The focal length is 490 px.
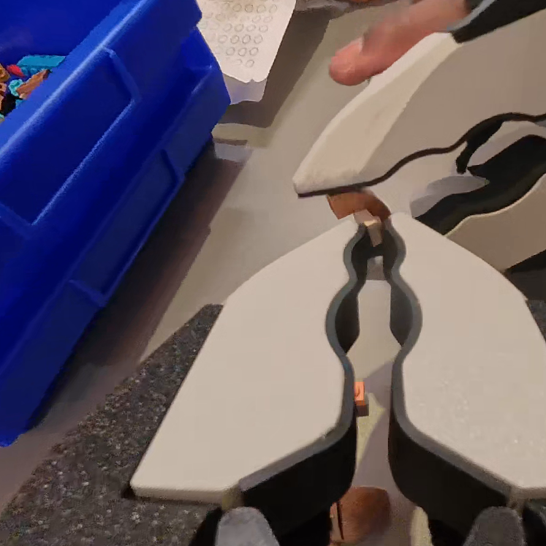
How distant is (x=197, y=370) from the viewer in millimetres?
86

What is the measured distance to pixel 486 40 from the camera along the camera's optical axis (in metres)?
0.112

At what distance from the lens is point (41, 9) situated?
28.9cm

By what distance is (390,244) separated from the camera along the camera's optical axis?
0.115 metres

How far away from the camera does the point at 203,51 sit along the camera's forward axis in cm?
27.1

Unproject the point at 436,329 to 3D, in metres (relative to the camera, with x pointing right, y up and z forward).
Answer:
(0.030, -0.010, 0.085)

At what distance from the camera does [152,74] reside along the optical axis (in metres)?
0.232

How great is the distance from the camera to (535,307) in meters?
0.086

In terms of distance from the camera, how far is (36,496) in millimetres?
71

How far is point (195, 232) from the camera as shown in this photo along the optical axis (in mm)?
284
